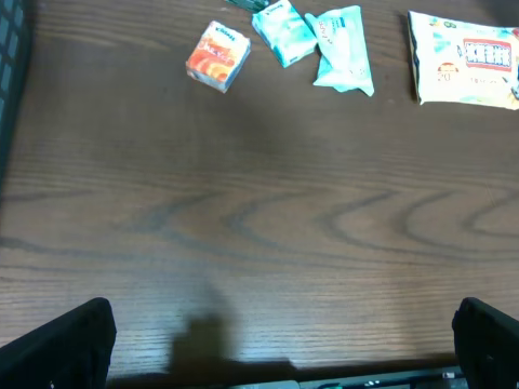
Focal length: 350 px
The orange box: how wide, in cm? Return JSON.
Answer: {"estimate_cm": 5.6}
Could you estimate how far the orange box is from the camera, in cm? Return JSON.
Answer: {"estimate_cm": 41.8}
